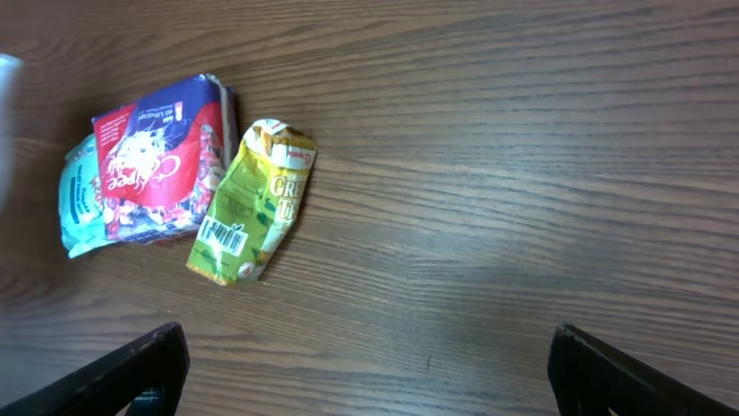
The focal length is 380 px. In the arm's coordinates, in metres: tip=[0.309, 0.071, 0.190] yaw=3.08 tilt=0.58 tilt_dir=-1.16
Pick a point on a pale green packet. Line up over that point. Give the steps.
Pale green packet: pixel (252, 212)
Going straight down, the gripper lands at: (441, 271)
Offset right in the image ≈ -0.144 m
Offset up in the image ≈ 0.044 m
Image right, in the arm's axes = (cos(yaw), sin(yaw)) = (cos(3.08), sin(3.08)) = (-0.998, 0.062)
Image up, in the arm's axes = (-sin(yaw), cos(yaw)) = (-0.062, -0.998)
Move = offset right × image right + offset up × image up = -0.144 × (-0.998, 0.062) + 0.044 × (-0.062, -0.998) = (0.141, -0.053) m
New position = tip + move = (0.309, 0.071) + (0.141, -0.053) = (0.450, 0.018) m
Length of the move = √(0.141² + (-0.053)²) = 0.151 m
Already lined up (within 0.02 m)? 0.151 ≥ 0.02, so no
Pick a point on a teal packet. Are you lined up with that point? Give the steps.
Teal packet: pixel (81, 197)
Going straight down, the gripper lands at: (441, 271)
Offset right in the image ≈ -0.342 m
Offset up in the image ≈ 0.062 m
Image right, in the arm's axes = (cos(yaw), sin(yaw)) = (cos(3.08), sin(3.08)) = (-0.998, 0.062)
Image up, in the arm's axes = (-sin(yaw), cos(yaw)) = (-0.062, -0.998)
Move = offset right × image right + offset up × image up = -0.342 × (-0.998, 0.062) + 0.062 × (-0.062, -0.998) = (0.337, -0.083) m
New position = tip + move = (0.309, 0.071) + (0.337, -0.083) = (0.646, -0.012) m
Length of the move = √(0.337² + (-0.083)²) = 0.347 m
Lined up (within 0.02 m)? 0.347 ≥ 0.02, so no
